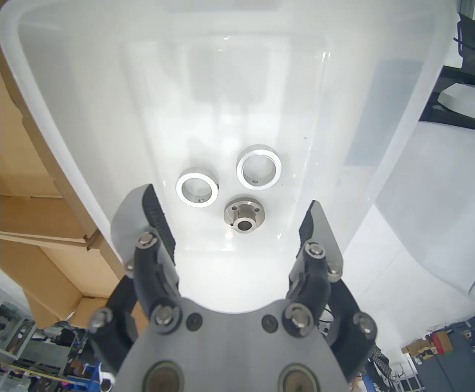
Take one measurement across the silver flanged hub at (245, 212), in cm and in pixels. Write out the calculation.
Actual size ≈ 4.6 cm
Edges: (233, 229), (255, 200)
Size in pixels = √((255 − 233)² + (229 − 200)²) = 36 px
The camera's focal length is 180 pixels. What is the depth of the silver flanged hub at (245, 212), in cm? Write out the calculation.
Distance from the camera = focal length × actual size / size in pixels = 180 × 4.6 / 36 = 23.0 cm
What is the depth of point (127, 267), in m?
0.074
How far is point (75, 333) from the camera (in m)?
2.758
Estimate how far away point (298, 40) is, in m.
0.137
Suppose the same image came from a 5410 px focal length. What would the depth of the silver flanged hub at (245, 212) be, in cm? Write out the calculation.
Distance from the camera = focal length × actual size / size in pixels = 5410 × 4.6 / 36 = 691.3 cm
